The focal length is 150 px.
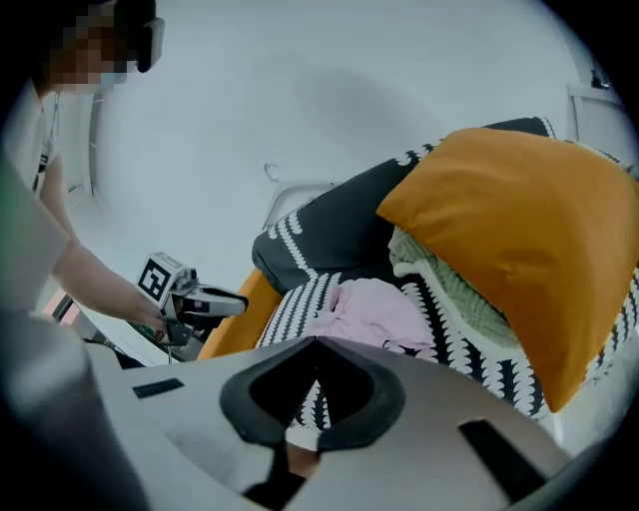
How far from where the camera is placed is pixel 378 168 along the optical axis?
44.7 cm

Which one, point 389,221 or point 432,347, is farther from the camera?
point 389,221

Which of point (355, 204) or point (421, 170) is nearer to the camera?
point (421, 170)

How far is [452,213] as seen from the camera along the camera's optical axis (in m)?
0.187

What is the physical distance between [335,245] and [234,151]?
0.597 meters

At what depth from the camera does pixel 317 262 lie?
0.657m

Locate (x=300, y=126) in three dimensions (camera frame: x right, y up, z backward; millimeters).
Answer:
(-67, 474, -430)

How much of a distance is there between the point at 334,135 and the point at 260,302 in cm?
76.8

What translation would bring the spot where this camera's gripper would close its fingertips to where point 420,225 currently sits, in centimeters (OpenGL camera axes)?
(21.1, 12.3, -16.0)

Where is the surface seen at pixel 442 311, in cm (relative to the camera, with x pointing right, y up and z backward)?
(27.9, -11.7, -27.4)

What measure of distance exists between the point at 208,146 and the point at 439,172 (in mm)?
873

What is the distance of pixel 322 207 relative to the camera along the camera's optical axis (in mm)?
550

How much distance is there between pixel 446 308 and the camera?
26.7 cm

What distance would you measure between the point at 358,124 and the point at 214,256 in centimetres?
107.8

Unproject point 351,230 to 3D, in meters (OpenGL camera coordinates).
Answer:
(0.121, 0.110, -0.544)

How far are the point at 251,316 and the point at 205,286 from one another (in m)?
0.427

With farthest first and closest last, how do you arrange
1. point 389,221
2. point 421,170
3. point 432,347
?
point 389,221
point 421,170
point 432,347

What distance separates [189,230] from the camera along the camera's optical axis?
0.833 metres

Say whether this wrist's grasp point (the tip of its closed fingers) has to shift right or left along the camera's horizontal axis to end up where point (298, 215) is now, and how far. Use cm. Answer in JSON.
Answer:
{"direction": "left", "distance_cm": 7.9}

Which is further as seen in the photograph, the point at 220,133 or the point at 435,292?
the point at 220,133

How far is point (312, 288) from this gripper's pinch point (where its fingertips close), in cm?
55.7

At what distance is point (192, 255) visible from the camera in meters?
0.970

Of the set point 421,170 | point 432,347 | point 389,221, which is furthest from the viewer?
point 389,221

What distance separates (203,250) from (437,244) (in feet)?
4.014

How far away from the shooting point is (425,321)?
281mm

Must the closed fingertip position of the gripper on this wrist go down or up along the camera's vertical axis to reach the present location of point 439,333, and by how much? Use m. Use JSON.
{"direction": "down", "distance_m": 0.102}

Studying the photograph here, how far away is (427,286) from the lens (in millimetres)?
339
